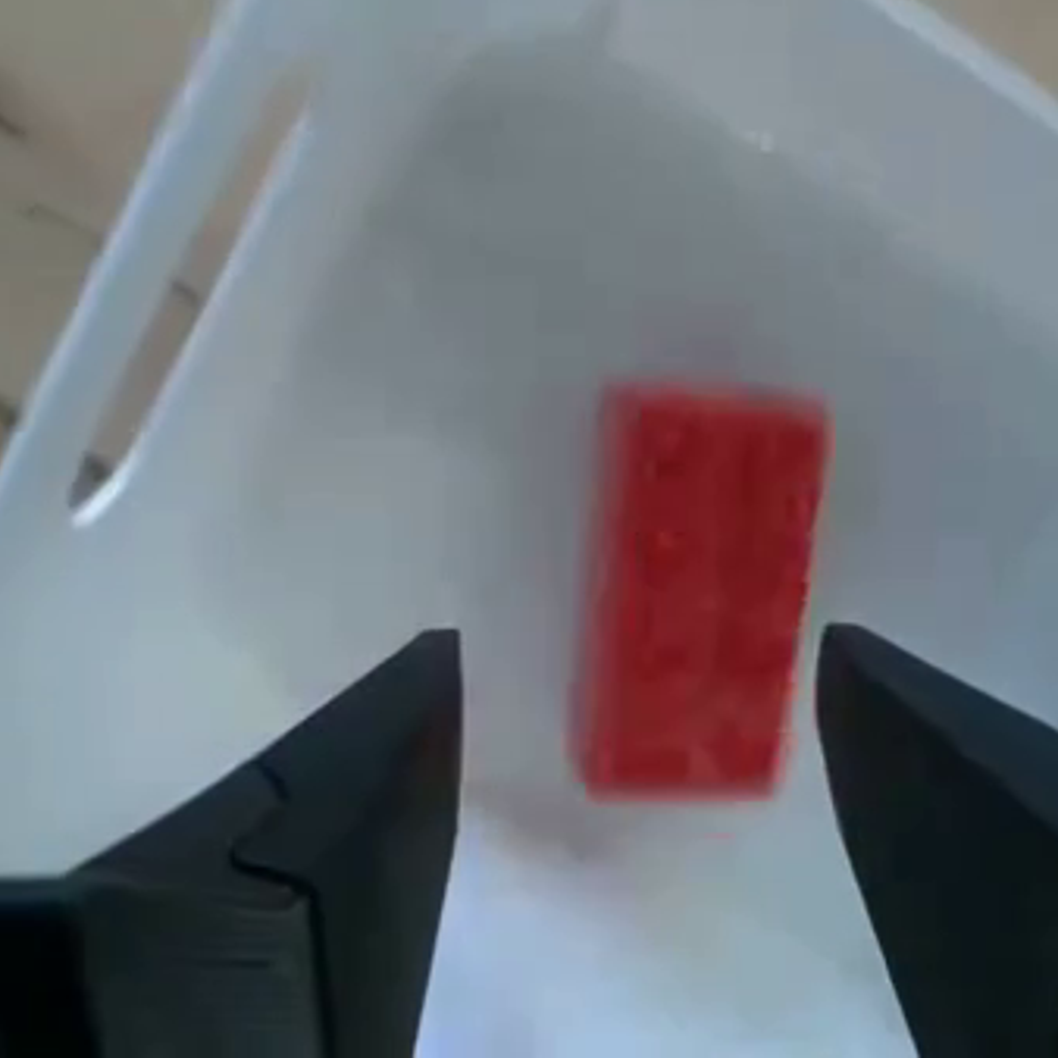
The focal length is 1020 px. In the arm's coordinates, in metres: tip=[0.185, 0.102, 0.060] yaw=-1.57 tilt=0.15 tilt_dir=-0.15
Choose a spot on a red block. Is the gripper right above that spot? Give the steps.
Red block: at (683, 646)
Going straight down, the gripper lands at: (605, 518)
Offset right in the picture ≈ 0.009 m
Offset up in the picture ≈ -0.013 m
Picture right, in the arm's axes = (cos(yaw), sin(yaw)) = (cos(-1.57), sin(-1.57)) = (0.001, -1.000)
Picture up, in the arm's axes = (-sin(yaw), cos(yaw)) = (1.000, 0.001)
Move = offset right × picture right + offset up × picture up = 0.009 × (0.001, -1.000) + (-0.013) × (1.000, 0.001) = (-0.013, -0.009) m
Goal = tip + move = (0.185, 0.102) + (-0.013, -0.009) = (0.172, 0.093) m
Length of the move = √((-0.013)² + (-0.009)²) = 0.016 m
Lined up (within 0.02 m)? 0.016 < 0.02, so yes
